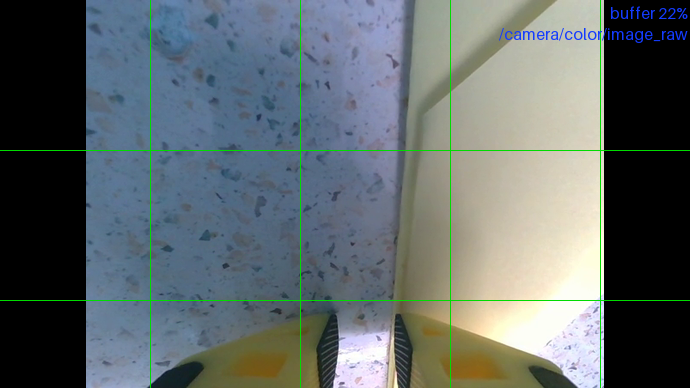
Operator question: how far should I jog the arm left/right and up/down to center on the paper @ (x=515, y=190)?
41 mm to the right and 35 mm up, then it's aligned.

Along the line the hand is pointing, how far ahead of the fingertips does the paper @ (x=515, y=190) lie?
That'd be 16 mm.

